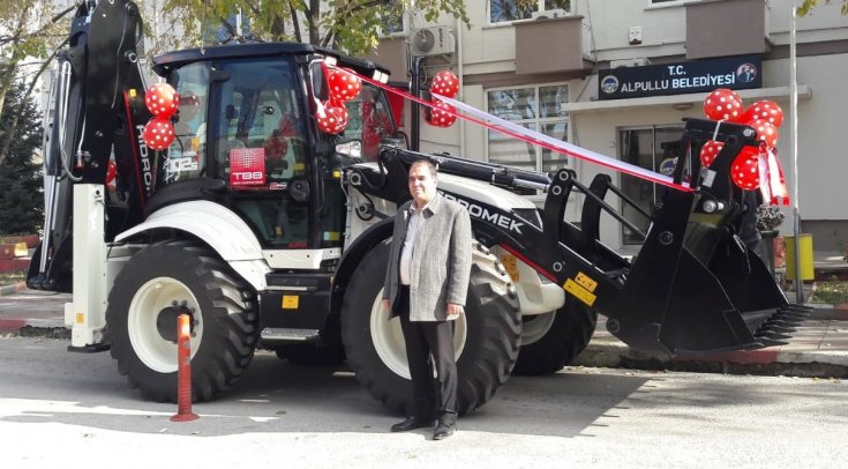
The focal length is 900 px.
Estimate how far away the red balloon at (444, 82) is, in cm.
834.4
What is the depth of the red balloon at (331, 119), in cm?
697.3
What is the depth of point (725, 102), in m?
6.277
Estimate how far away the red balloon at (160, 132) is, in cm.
731.6
